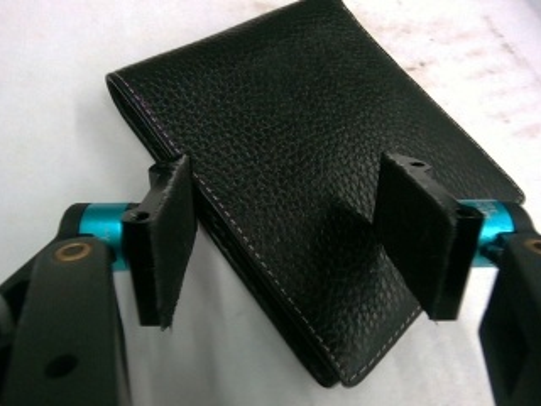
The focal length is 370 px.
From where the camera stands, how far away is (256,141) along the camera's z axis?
0.349 ft

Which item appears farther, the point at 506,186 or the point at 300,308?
the point at 506,186

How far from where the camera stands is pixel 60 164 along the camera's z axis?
11.0 centimetres

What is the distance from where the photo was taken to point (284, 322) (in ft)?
0.30

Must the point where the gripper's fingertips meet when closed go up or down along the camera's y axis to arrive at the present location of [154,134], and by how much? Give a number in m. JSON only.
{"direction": "up", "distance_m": 0.025}

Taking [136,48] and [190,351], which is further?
[136,48]

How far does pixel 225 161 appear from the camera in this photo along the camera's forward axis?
0.10 metres

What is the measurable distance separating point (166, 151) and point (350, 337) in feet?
0.22

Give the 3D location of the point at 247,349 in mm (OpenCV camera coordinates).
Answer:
(-7, 41, 103)

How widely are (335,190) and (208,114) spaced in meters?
0.04

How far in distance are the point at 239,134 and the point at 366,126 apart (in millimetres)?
45

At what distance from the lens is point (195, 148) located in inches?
3.94

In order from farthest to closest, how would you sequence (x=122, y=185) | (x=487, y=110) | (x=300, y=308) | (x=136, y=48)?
(x=487, y=110), (x=136, y=48), (x=122, y=185), (x=300, y=308)

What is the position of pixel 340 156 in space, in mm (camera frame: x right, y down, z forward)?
(21, -14, 114)

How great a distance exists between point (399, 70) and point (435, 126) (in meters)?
0.03

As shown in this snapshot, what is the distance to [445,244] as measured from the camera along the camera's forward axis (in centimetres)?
7.1

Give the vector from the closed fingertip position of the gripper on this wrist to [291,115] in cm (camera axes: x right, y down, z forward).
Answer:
(0.2, -3.4, 0.4)

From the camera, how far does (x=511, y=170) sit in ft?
0.49

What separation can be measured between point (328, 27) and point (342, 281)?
0.10 m

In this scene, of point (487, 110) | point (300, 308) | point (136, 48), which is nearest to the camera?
point (300, 308)

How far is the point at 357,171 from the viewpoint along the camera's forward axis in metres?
0.11

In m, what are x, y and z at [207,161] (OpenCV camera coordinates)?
(-0.017, -0.011, 0.099)

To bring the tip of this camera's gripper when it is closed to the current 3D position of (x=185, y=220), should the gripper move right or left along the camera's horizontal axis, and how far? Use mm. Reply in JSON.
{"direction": "left", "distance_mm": 25}

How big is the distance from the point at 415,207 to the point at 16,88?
12.8 cm

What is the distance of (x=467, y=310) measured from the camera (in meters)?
0.12

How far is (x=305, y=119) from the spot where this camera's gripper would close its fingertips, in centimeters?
3.4
